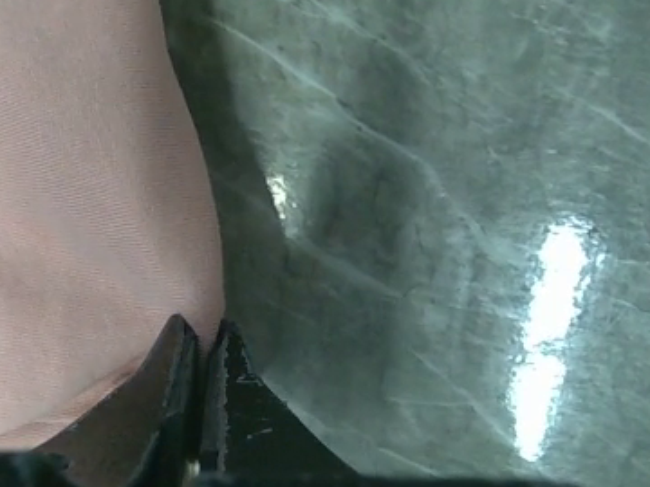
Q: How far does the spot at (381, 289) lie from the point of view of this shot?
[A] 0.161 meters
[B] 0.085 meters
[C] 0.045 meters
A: A
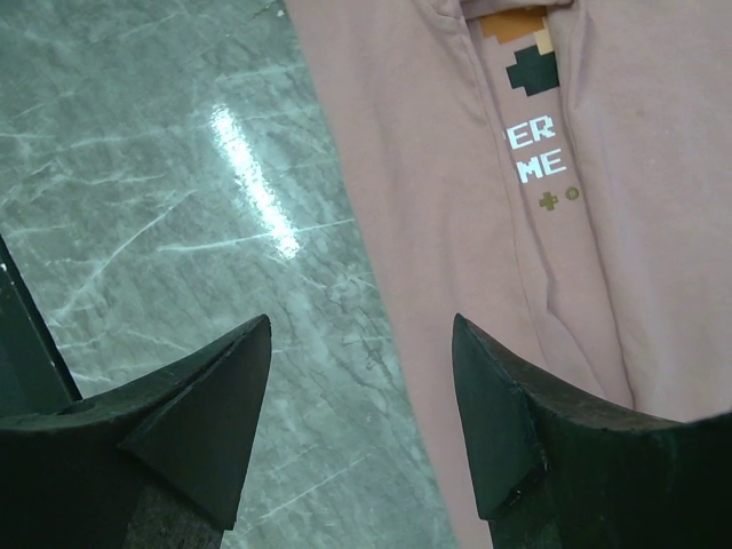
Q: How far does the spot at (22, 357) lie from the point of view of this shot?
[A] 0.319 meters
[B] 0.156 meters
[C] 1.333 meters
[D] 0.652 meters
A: A
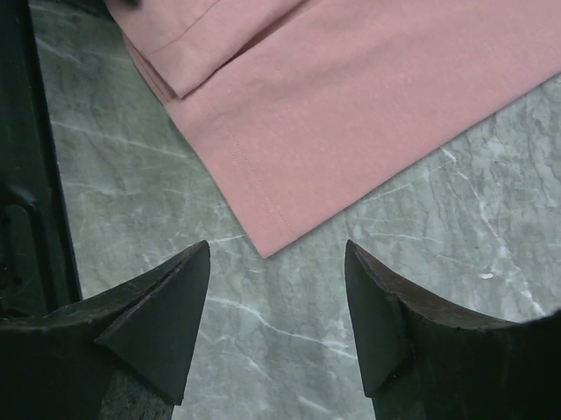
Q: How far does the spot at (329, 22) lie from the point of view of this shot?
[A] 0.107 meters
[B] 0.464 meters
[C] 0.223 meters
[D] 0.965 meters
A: C
